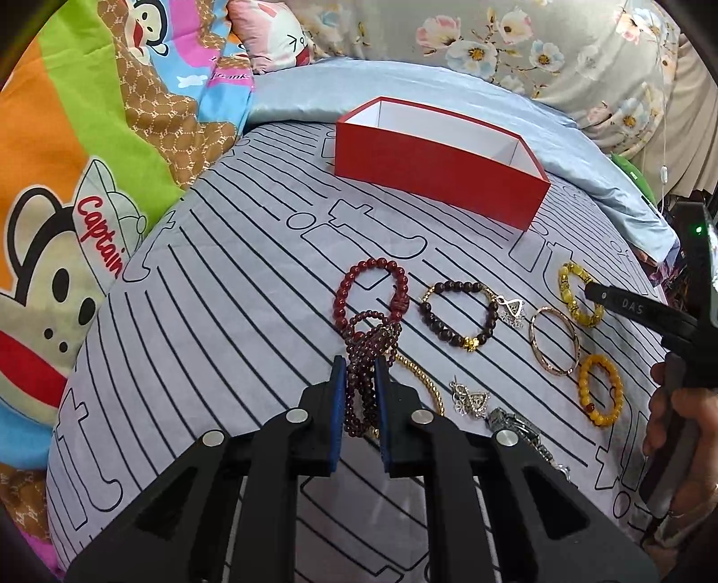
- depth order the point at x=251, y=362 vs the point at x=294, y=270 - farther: the point at x=294, y=270
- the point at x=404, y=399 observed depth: 8 cm
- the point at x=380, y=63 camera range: 81 cm
